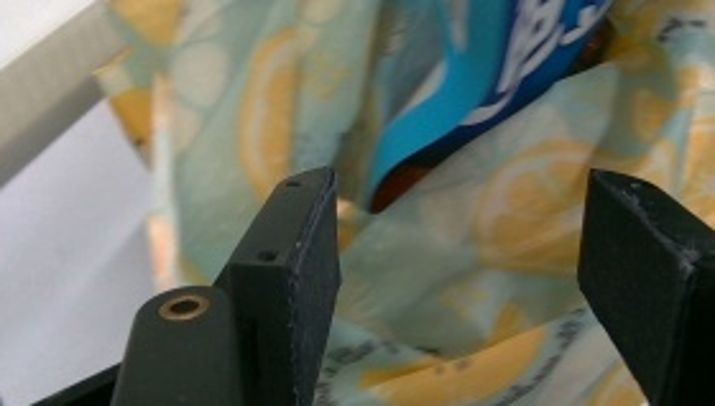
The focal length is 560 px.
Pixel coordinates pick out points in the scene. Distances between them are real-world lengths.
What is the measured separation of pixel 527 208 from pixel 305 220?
0.224 ft

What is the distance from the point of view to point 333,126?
138 millimetres

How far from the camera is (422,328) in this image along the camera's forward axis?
0.463ft

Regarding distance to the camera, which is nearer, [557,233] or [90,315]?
[557,233]

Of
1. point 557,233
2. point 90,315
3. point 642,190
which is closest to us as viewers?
point 642,190

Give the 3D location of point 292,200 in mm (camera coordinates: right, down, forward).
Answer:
(-11, 0, 96)

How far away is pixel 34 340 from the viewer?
196 millimetres

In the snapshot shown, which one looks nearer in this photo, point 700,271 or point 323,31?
point 700,271

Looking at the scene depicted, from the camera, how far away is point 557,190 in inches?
5.18

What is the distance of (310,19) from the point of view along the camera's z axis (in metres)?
0.142

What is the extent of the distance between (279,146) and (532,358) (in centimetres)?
7.9

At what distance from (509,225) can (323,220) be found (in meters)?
0.061

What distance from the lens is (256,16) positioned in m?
0.144

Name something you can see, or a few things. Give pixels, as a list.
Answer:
- blue packet (563, 14)

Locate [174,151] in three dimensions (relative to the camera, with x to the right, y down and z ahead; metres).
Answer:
(-0.042, -0.012, 0.132)

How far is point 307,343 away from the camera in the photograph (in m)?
0.084

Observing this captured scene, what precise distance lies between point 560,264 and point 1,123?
0.676ft

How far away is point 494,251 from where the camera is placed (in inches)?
5.47
